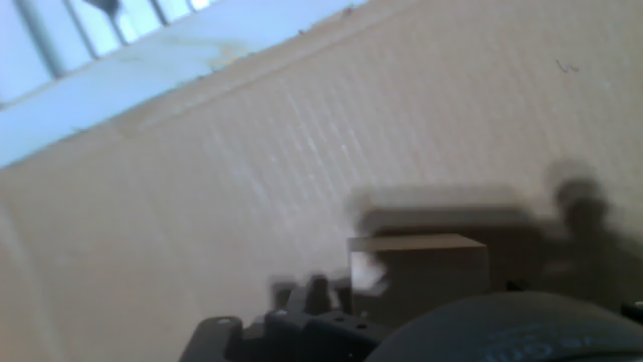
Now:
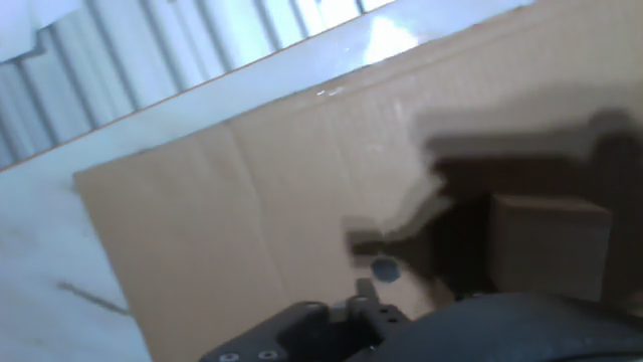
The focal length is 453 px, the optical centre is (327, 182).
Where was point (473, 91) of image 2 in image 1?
[310, 110]
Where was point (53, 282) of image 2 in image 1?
out of view
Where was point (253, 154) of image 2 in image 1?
[27, 220]
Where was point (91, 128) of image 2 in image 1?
out of view
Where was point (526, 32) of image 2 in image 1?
[361, 37]
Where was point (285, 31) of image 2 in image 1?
[66, 54]
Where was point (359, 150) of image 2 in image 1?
[174, 199]
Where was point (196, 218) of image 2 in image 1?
out of view
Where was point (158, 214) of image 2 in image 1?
out of view
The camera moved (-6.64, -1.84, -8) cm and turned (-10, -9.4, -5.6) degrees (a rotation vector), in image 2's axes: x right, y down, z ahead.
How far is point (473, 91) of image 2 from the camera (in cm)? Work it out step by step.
Match in image 1: (310, 110)
Lens distortion: small
Without the rotation = (310, 110) rotated by (10, 9.4, 5.6) degrees = (397, 27)
Disparity in x = 397 − 473 = -76 px
Pixels from centre = 397 − 327 = 70 px
Depth = (focal length × move right − pixels from centre × move ahead) / disparity = (453 × (-6.64) − 70 × (-8)) / (-76) = (-3007.92 − (-560)) / (-76) = -2447.92 / (-76) = 32.2 cm
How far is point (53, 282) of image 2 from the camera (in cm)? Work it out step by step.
Match in image 1: out of view, so can't triangulate
Depth ≈ 42.5 cm
